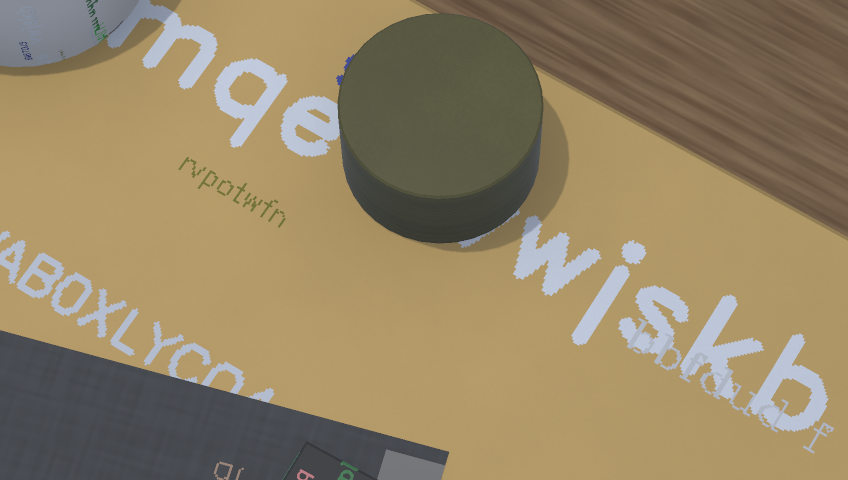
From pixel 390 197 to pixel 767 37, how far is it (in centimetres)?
95.4

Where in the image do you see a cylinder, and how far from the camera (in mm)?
(440, 127), 680 mm

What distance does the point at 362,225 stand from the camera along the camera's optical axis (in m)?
0.705

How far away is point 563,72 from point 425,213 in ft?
3.007

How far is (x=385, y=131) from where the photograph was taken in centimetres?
68.0

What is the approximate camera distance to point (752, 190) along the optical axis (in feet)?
2.322

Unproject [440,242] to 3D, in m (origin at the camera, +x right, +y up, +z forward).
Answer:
(0.005, -0.001, 0.701)

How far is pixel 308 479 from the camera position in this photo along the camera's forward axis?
595 millimetres

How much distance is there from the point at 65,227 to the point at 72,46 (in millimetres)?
54

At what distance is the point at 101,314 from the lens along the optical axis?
27.36 inches

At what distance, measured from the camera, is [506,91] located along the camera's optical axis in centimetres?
68.4

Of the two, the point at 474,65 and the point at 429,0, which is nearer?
the point at 474,65

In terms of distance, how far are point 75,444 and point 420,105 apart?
135 mm

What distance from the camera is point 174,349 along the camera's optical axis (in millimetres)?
691

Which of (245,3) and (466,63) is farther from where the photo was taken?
(245,3)

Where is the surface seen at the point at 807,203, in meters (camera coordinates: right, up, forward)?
(0.244, 0.023, 1.551)

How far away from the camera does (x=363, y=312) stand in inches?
27.34

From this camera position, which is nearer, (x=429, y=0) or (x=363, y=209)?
(x=363, y=209)
